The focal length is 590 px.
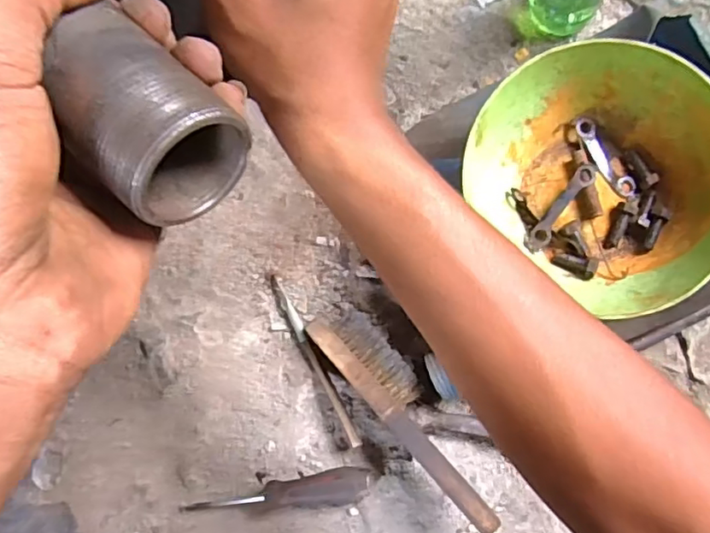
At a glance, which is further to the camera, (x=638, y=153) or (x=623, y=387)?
(x=638, y=153)

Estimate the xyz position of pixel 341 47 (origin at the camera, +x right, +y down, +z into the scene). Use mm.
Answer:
(-3, -82, 229)

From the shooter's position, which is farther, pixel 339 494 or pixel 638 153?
pixel 339 494

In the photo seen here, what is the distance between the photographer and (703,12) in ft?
1.600

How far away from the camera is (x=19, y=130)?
0.153 meters

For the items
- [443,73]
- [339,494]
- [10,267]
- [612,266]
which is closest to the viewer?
[10,267]

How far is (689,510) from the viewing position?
0.204m

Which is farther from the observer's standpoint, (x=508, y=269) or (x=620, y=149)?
(x=620, y=149)

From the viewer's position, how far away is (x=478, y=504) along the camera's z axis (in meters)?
0.441

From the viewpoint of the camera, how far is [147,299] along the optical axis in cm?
60.4

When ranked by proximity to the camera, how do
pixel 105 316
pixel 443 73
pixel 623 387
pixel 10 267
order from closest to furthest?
1. pixel 10 267
2. pixel 105 316
3. pixel 623 387
4. pixel 443 73

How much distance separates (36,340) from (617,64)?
40.3 centimetres

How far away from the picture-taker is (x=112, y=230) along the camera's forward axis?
0.191 metres

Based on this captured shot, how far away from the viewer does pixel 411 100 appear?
567mm

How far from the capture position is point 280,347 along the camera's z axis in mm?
569

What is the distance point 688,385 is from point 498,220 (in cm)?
22.5

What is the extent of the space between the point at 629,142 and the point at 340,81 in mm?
307

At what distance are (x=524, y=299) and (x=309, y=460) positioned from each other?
14.81 inches

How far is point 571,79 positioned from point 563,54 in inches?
0.99

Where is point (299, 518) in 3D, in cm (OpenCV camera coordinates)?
(-5.0, 23.6, 55.0)

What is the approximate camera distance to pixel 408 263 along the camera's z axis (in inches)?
9.61

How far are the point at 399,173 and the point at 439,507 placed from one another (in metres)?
0.373

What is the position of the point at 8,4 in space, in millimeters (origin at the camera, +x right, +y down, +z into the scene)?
(-79, -61, 155)
